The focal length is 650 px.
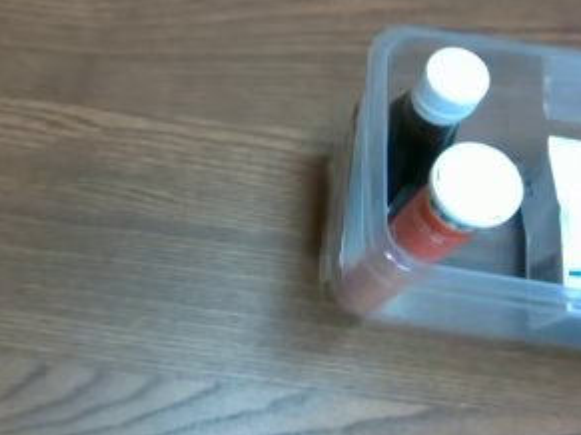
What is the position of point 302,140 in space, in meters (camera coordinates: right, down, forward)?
(0.006, -0.048, 0.420)

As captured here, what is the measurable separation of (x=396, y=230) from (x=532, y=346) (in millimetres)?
147

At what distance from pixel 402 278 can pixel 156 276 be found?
0.449 feet

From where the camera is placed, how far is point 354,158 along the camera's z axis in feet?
1.135

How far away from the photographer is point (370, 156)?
305 millimetres

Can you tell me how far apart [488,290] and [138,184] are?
7.82 inches

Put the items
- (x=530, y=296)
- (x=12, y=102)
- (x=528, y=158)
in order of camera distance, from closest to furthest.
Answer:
(x=530, y=296) → (x=12, y=102) → (x=528, y=158)

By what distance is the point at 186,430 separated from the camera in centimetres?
32.9

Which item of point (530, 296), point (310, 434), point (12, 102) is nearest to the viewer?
point (530, 296)

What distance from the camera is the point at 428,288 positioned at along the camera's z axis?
1.013ft

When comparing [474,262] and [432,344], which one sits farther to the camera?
[474,262]

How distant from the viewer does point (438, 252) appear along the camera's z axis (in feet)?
0.954

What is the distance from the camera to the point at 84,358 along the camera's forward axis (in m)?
0.330

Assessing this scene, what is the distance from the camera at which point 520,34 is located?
0.500 meters

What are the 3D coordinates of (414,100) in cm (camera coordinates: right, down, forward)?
(5.6, -5.4, 32.3)

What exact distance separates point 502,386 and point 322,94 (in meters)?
0.208

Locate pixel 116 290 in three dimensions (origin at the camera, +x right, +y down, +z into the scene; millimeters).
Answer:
(-97, 40, 350)

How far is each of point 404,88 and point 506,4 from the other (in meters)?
0.194

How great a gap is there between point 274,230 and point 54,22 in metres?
0.199

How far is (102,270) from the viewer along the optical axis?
1.157 feet

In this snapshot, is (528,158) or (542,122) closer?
(542,122)

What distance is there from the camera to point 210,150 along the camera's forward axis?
15.79 inches

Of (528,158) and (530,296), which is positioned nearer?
(530,296)
